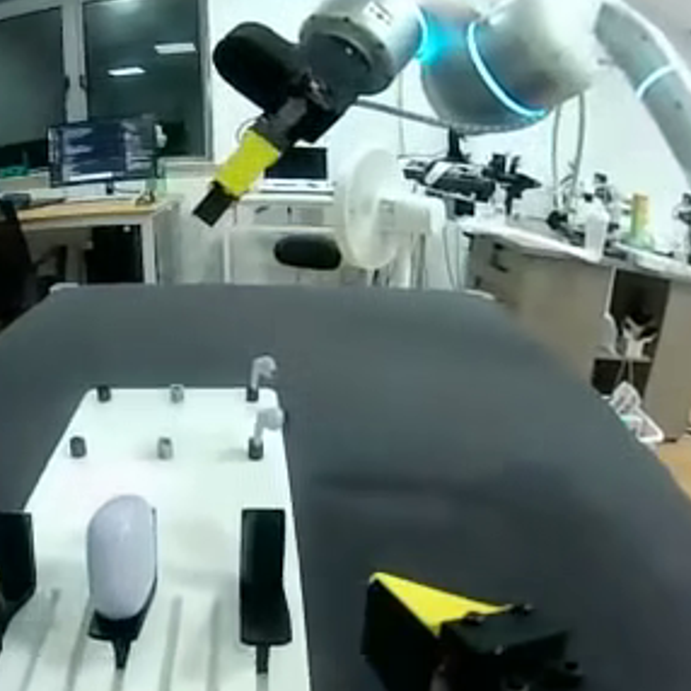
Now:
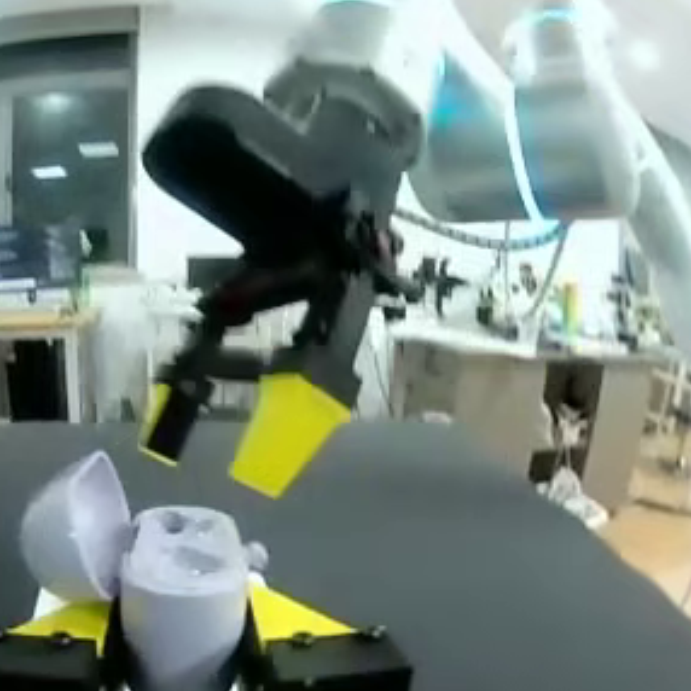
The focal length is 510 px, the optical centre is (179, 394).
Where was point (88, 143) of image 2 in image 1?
[161, 41]
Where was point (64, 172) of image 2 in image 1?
[139, 69]
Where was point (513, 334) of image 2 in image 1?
[580, 239]
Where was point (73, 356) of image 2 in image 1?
[150, 241]
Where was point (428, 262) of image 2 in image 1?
[498, 159]
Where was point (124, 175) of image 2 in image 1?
[199, 71]
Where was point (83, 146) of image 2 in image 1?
[157, 44]
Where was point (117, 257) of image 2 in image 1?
[193, 149]
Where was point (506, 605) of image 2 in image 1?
[500, 439]
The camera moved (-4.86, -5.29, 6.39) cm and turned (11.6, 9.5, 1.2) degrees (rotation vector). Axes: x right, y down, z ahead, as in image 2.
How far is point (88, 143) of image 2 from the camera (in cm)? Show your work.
In image 1: (161, 41)
Lens distortion: too large to triangulate
Depth ≈ 274.6 cm
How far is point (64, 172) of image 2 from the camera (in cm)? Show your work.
In image 1: (139, 69)
Lens distortion: too large to triangulate
Depth ≈ 279.7 cm
